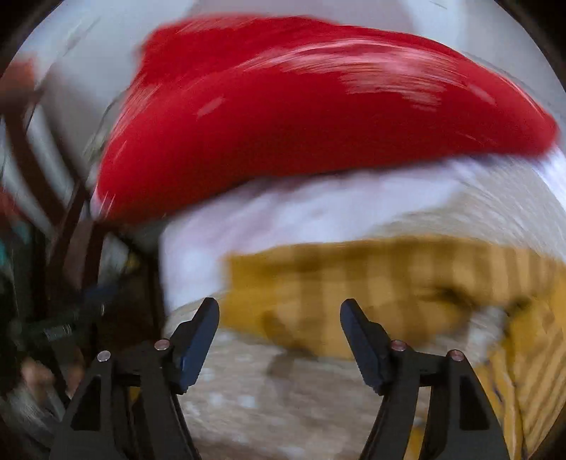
Prompt: Distance from pixel x=450, y=131 to the beige dotted bedspread at pixel x=283, y=400? Measure in millimetres. Reply in plain English.
Response: ~325 millimetres

Prompt: Please determine how far apart pixel x=269, y=146 and pixel x=164, y=198 are. Measure in millimetres. Reply in plain English.
Response: Just about 137 millimetres.

Prompt: Camera-wise, pixel x=184, y=367 or the beige dotted bedspread at pixel x=283, y=400, which is closer? Reply in plain English.
Response: Pixel x=184, y=367 is nearer.

Prompt: Depth of pixel x=448, y=161 from the viewer? Measure in millimetres. Reply in plain English.
Response: Looks like 225 millimetres.

